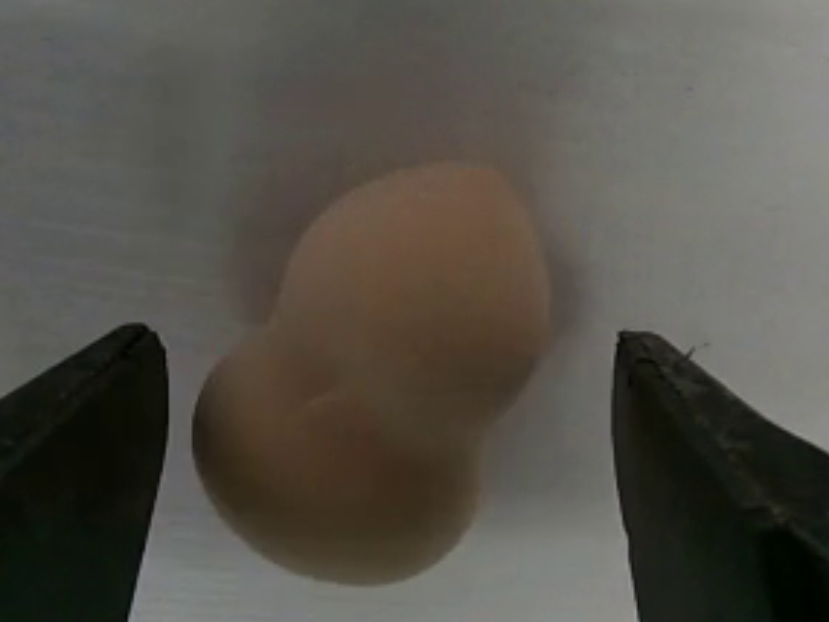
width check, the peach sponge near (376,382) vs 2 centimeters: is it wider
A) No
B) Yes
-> B
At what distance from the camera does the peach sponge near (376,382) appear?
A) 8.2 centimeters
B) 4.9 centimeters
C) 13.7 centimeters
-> C
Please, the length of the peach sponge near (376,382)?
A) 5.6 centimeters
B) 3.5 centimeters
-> A
